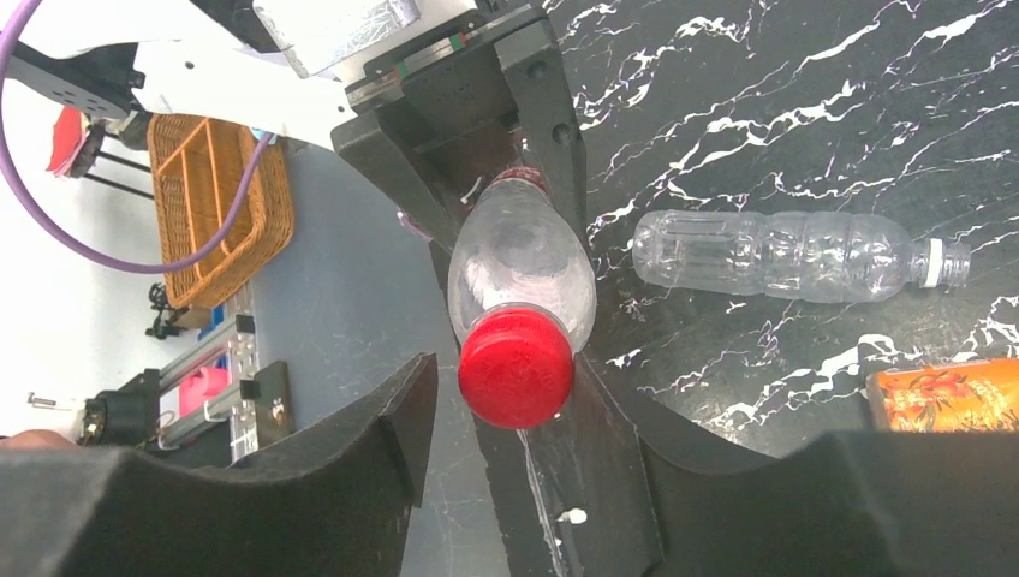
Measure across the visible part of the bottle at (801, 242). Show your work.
Real size ≈ 5.9 cm
Edges: (801, 213), (801, 298)
Apparent size = 298 - 213 = 85 px
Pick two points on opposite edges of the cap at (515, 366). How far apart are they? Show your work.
Real size ≈ 3.3 cm
Edges: (515, 308), (515, 427)
Apparent size = 427 - 308 = 119 px
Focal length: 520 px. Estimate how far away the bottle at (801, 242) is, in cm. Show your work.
Depth = focal length × real size / apparent size = 520 × 5.9 / 85 = 36.1 cm
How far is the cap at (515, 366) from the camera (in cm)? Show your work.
Depth = focal length × real size / apparent size = 520 × 3.3 / 119 = 14.4 cm
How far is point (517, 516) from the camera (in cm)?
49.8
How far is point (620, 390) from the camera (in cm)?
10.9
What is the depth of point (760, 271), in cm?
36.5
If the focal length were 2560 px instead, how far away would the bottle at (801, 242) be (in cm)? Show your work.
Depth = focal length × real size / apparent size = 2560 × 5.9 / 85 = 177.7 cm
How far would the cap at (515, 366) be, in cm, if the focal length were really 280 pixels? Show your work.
Depth = focal length × real size / apparent size = 280 × 3.3 / 119 = 7.8 cm
